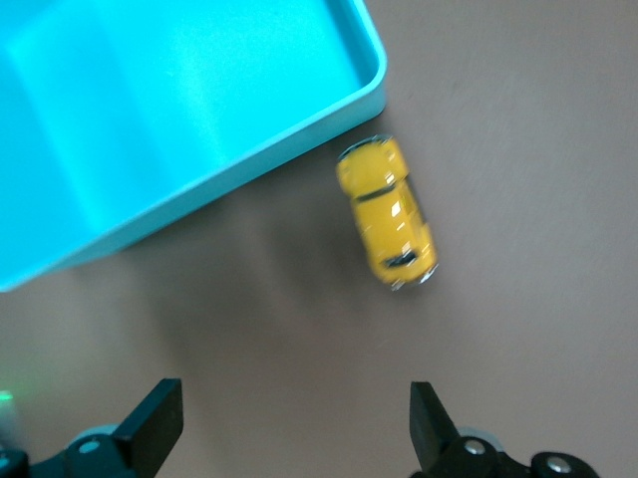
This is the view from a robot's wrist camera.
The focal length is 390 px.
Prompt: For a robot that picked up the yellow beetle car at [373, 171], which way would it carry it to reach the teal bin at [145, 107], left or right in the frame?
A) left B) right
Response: A

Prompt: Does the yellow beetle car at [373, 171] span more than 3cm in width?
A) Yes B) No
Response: A

